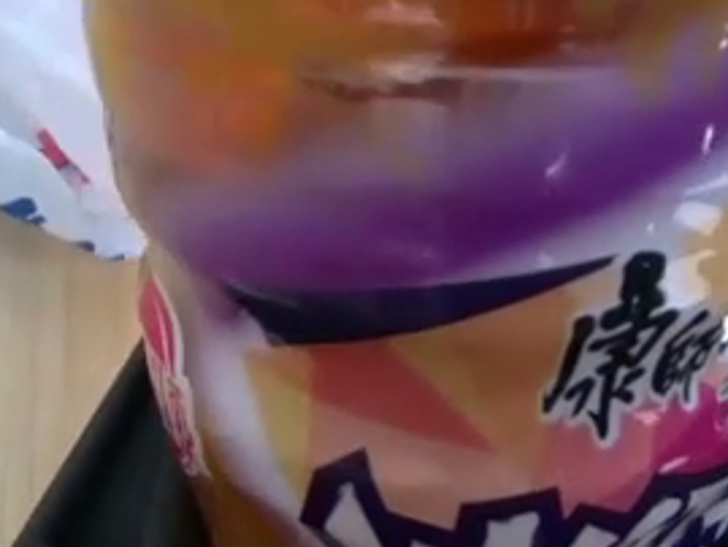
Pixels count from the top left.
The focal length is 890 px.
z offset the surface at 106,453 from the surface at 564,315 (centimeters): 2.9
closer: the surface at 14,483 or the surface at 106,521: surface at 106,521
distance the surface at 401,526 to the surface at 115,475 (centimeters): 3.5
foreground pick, the surface at 115,475 vs the surface at 388,399: surface at 388,399
the surface at 388,399 ↔ the surface at 14,483 distance (centimeters): 22.6
Euclidean distance the surface at 564,315 to the surface at 106,453 (centimeters): 5.2
camera-to-surface at 401,526 distance (centimeters): 7.0
